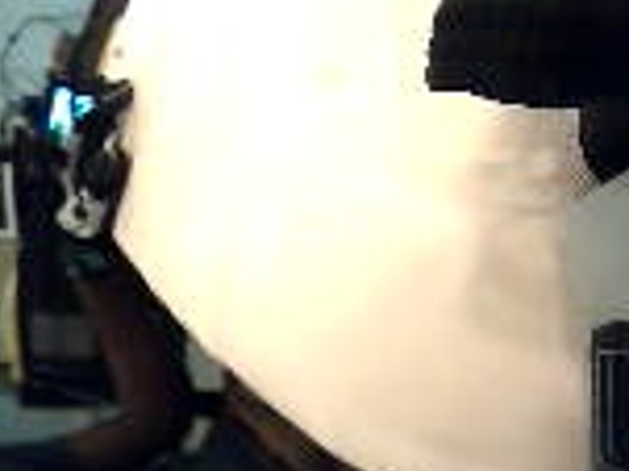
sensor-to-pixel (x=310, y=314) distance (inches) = 4.0
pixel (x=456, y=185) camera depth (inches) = 2.6
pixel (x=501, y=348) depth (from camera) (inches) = 2.4
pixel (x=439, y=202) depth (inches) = 2.7
